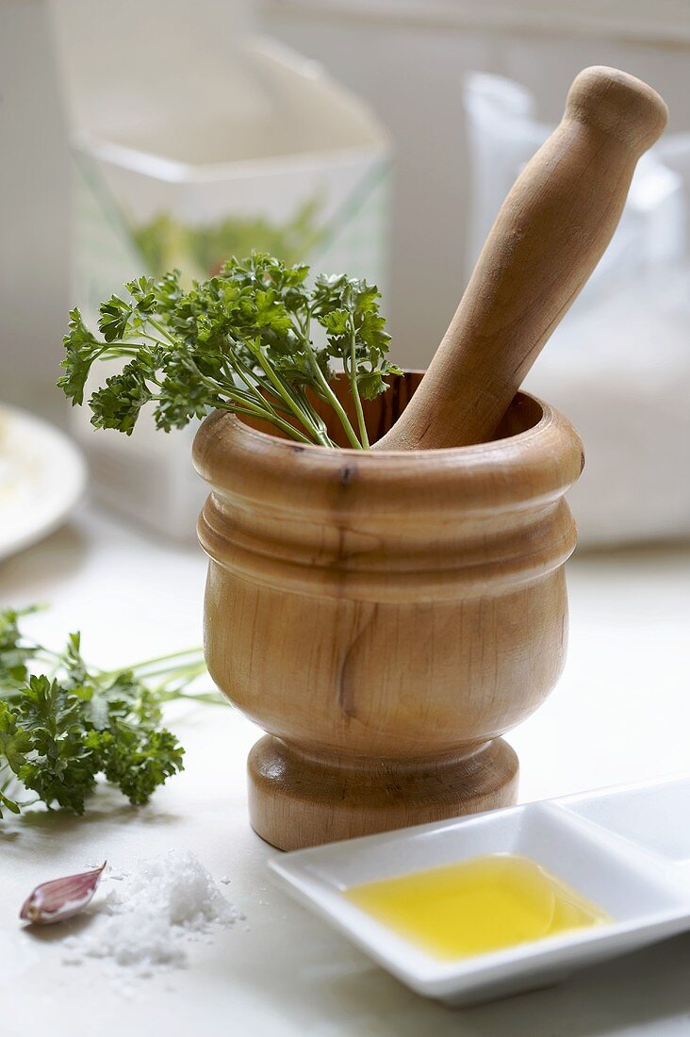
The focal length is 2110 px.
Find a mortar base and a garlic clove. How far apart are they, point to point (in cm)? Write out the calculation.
Mortar base: pixel (369, 791), depth ≈ 57.9 cm
Garlic clove: pixel (60, 897), depth ≈ 55.0 cm
Difference across the image ≈ 8.4 cm
Depth difference = 57.9 − 55.0 = 2.9 cm
Distance = √(difference across the image² + depth difference²) = √(8.4² + 2.9²) = 8.9 cm
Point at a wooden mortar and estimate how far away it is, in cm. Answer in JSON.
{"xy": [385, 613], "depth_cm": 54.4}
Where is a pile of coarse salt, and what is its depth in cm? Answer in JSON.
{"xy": [152, 916], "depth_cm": 55.0}
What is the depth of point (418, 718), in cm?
55.1
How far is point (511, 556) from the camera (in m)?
0.55
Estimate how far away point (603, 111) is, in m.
0.58
